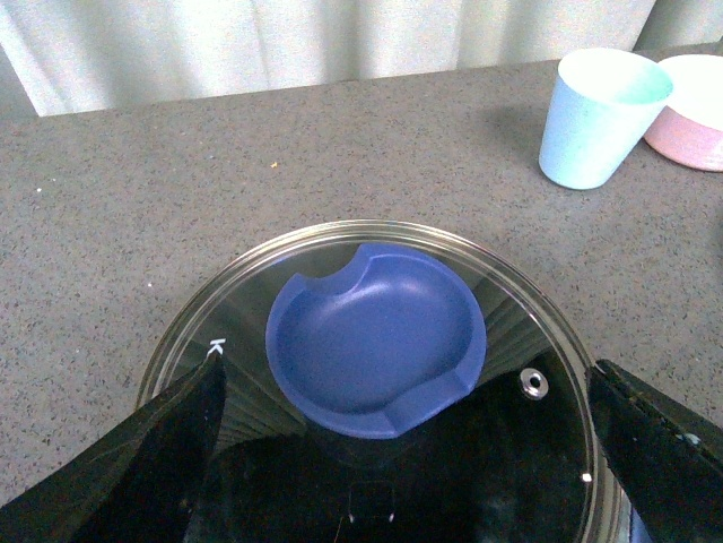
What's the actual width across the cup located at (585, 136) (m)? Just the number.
0.066
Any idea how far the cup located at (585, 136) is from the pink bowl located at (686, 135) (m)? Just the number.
0.114
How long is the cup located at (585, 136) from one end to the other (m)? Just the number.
0.105
